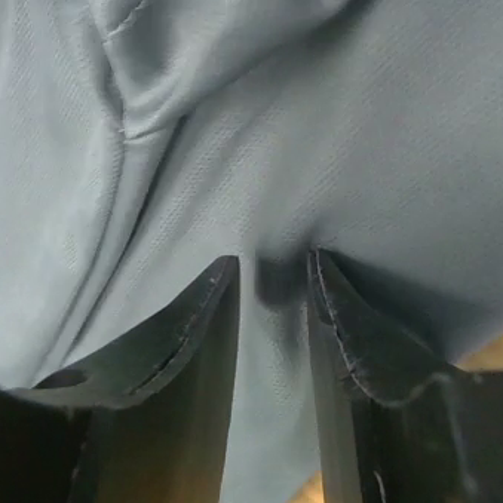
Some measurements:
[request] how much further forward from the fingertips to the cloth seen at column 439, row 52
Answer in centimetres. Return JSON.
[reply] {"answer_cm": 2.1}
